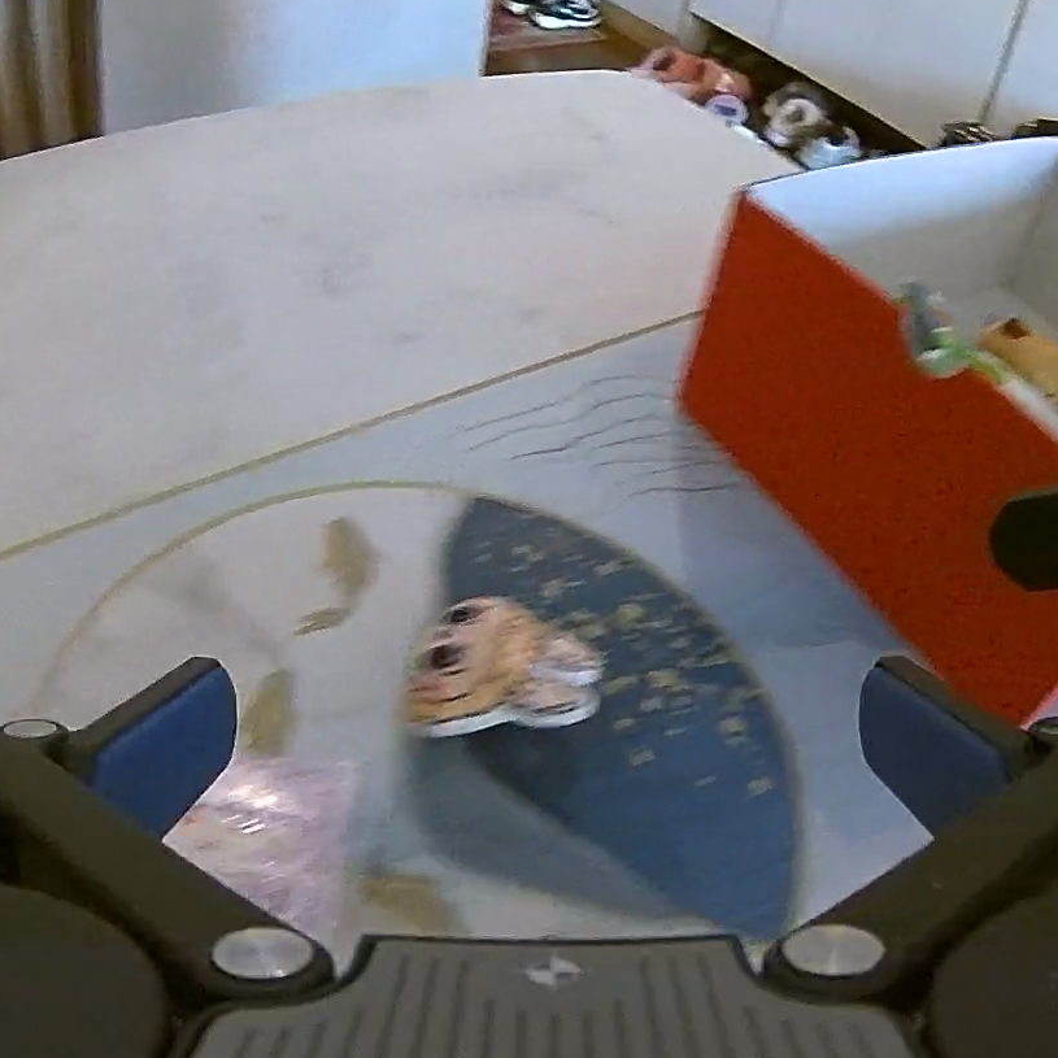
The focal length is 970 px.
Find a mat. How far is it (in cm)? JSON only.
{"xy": [622, 740], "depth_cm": 30.1}
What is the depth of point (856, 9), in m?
2.141
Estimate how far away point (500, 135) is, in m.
0.593
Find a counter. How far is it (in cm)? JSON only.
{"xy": [42, 345], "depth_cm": 39.4}
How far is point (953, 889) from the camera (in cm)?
6.5
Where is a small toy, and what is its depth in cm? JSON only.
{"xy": [496, 662], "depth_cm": 28.3}
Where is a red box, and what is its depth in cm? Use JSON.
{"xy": [873, 465], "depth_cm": 33.7}
